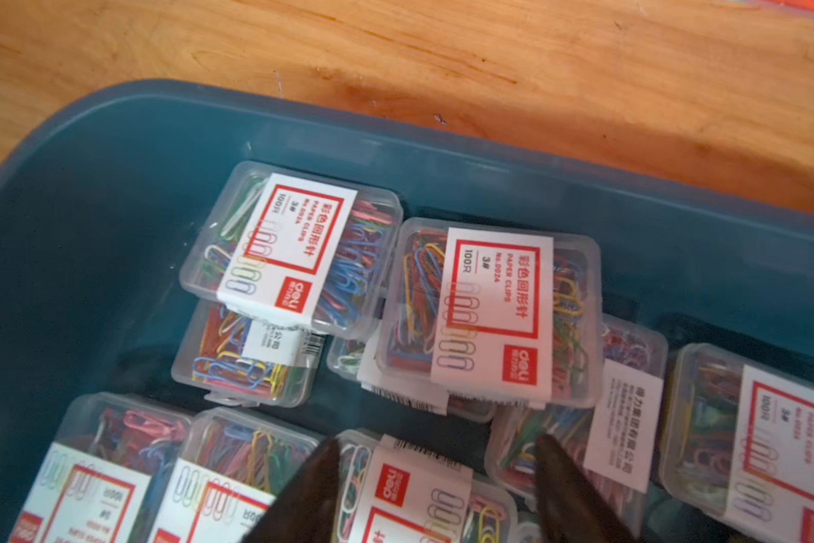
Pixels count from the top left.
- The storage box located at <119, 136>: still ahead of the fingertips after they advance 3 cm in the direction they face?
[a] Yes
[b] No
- [a] Yes
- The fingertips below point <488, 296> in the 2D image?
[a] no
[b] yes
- [b] yes
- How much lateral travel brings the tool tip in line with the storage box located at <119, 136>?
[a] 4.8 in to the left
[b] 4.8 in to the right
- [a] 4.8 in to the left
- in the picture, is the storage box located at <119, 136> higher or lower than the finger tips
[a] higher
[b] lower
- [a] higher
